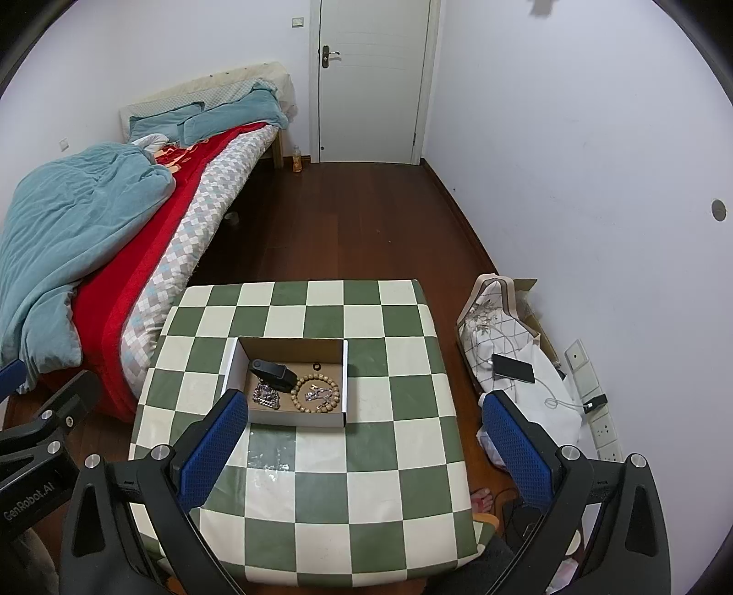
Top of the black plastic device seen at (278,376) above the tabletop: 5.4 cm
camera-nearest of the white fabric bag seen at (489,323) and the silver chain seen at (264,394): the silver chain
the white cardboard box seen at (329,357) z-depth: 45.7 cm
